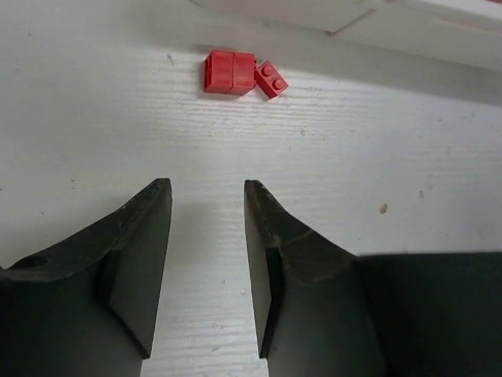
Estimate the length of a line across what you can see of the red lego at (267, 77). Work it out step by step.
Physical size ≈ 1.5 cm
Edges: (259, 67), (280, 93)
Size in pixels = √((280 - 259)² + (93 - 67)²) = 33 px
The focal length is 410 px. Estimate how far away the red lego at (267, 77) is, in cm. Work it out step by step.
Distance = focal length × physical size / size in pixels = 410 × 1.5 / 33 = 18.6 cm
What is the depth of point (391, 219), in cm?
20.9
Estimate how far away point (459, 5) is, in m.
0.15
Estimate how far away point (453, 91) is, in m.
0.23
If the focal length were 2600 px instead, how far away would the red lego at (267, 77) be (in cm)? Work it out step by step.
Distance = focal length × physical size / size in pixels = 2600 × 1.5 / 33 = 118.2 cm
